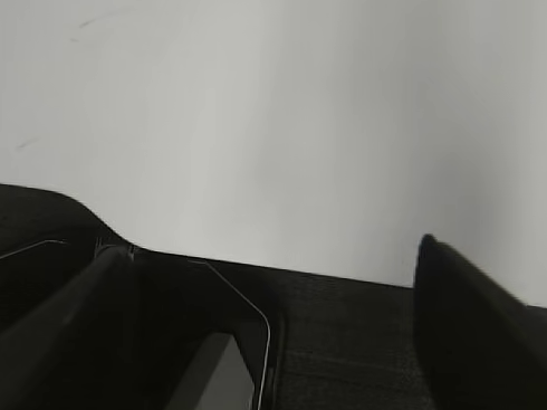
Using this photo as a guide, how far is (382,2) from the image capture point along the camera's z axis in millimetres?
296

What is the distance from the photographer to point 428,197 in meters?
0.296

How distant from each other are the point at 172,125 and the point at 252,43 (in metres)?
0.064

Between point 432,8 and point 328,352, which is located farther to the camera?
point 328,352

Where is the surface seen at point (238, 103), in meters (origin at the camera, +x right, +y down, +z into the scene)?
(-0.019, -0.056, 0.300)

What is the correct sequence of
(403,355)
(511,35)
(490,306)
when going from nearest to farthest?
(490,306)
(511,35)
(403,355)

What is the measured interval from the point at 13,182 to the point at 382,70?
0.212m

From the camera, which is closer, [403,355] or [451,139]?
[451,139]

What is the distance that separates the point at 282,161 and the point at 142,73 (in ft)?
0.304

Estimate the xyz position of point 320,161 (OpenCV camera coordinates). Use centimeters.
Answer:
(2.6, -2.4, 29.8)

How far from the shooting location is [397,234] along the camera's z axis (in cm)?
29.7

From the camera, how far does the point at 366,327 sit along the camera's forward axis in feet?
3.430

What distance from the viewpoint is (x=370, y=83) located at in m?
0.297

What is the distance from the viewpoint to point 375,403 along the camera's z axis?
1052 mm

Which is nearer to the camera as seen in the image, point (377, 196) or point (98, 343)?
point (98, 343)

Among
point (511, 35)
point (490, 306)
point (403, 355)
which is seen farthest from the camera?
point (403, 355)

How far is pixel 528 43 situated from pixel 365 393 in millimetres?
876

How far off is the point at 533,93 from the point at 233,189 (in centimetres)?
17.0

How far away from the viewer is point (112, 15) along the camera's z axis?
30.2cm

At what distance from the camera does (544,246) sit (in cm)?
29.4

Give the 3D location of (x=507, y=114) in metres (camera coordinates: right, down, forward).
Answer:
(0.127, -0.049, 0.294)

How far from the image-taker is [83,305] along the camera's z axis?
0.094 meters

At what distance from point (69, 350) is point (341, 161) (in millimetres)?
226
